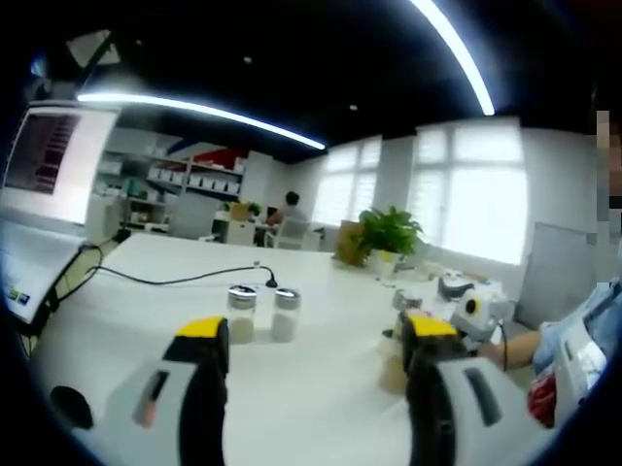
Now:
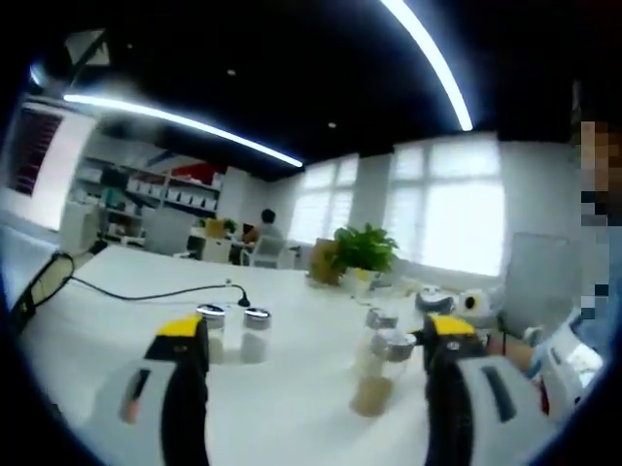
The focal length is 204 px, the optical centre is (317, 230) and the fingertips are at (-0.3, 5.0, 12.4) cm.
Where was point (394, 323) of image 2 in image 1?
[418, 305]
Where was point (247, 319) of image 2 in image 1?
[278, 300]
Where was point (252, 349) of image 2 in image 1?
[282, 329]
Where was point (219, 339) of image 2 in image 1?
[250, 319]
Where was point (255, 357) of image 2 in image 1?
[284, 336]
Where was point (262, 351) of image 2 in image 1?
[292, 331]
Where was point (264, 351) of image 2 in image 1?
[294, 331]
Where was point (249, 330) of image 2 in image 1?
[279, 310]
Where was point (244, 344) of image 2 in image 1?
[274, 323]
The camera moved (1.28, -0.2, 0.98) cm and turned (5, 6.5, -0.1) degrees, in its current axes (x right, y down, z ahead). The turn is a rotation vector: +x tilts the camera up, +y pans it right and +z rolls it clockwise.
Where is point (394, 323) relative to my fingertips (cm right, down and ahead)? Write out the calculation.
In image 1: (418, 305)
Lens distortion: too large to triangulate
Estimated depth ≈ 29.1 cm
Right of the camera ≈ 12.6 cm
Down from the camera ≈ 15.2 cm
Offset = (right, down, depth) - fingertips = (12.6, 15.2, 29.1) - (-0.3, 5.0, 12.4) = (12.9, 10.2, 16.7) cm
Would closing now pinch that exact spot? no
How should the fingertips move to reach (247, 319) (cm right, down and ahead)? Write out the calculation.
In image 1: (278, 300)
Lens distortion: too large to triangulate
Estimated depth ≈ 28.4 cm
Right of the camera ≈ -10.9 cm
Down from the camera ≈ 14.0 cm
Offset = (right, down, depth) - fingertips = (-10.9, 14.0, 28.4) - (-0.3, 5.0, 12.4) = (-10.6, 9.0, 16.0) cm
Would closing now pinch that exact spot? no
